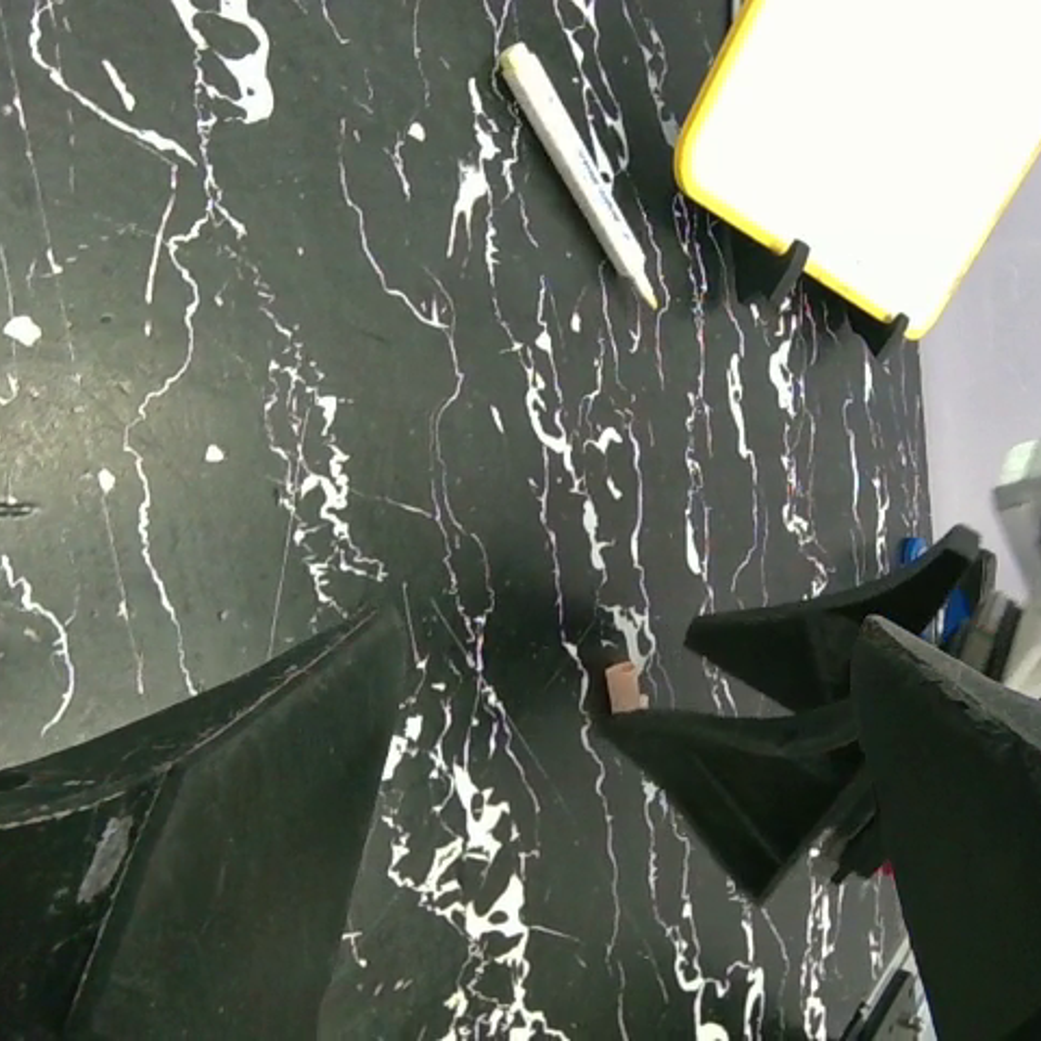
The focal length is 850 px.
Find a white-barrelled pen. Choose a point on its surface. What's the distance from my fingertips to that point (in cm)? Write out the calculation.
Where the fingertips would meet: pixel (622, 634), depth ~ 14.9 cm
White-barrelled pen: pixel (521, 66), depth ~ 29.8 cm
Forward = object depth - fingertip depth = 29.8 - 14.9 = 14.9 cm
Right of the fingertips ~ -3.7 cm
Down from the fingertips ~ -18.1 cm
Total distance = sqrt(forward**2 + right**2 + down**2) = sqrt(14.9**2 + (-3.7)**2 + (-18.1)**2) = 23.7 cm
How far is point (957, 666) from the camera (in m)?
0.115
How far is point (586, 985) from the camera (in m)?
0.334
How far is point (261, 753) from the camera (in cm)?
9.5
